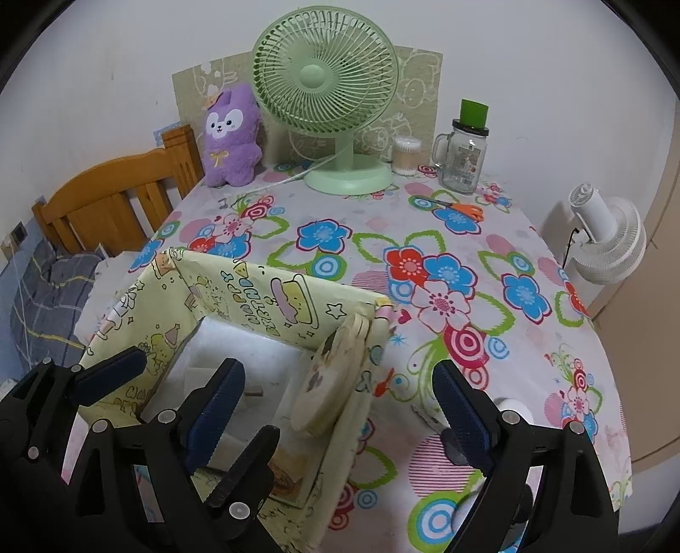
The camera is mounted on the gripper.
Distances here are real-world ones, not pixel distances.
Say how far the spot at [236, 180] is from the spot at [125, 218]. About 0.480 m
Depth of the spot at [125, 218] from the viewer? About 0.597 m
How long would a straight line from the spot at [199, 173] to the spot at [525, 399] be? About 0.739 m
How far off is the spot at [280, 273] from whoever took this picture? About 0.170 m
What's the depth of the spot at [236, 180] in this frame? About 0.469 m
Give the 3D distance separating the spot at [280, 273] and the spot at [312, 512]. About 0.141 m
i need the depth for the spot at [199, 173] About 0.534 m
